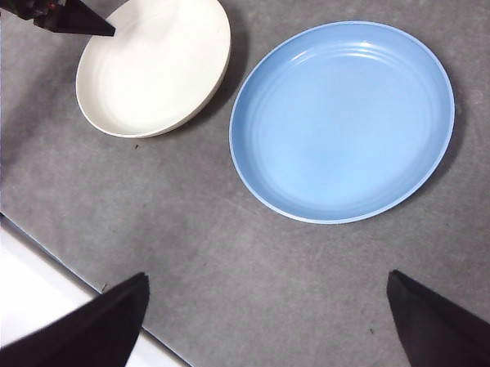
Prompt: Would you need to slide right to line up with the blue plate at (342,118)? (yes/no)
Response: Yes.

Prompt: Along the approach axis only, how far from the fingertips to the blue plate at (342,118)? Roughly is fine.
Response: 25cm.

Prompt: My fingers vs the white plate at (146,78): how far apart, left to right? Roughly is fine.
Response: 14cm to the left.

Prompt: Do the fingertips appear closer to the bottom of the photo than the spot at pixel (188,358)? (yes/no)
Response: No.

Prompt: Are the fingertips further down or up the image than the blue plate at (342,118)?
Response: Down.

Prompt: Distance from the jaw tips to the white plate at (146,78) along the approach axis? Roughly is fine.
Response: 35cm.

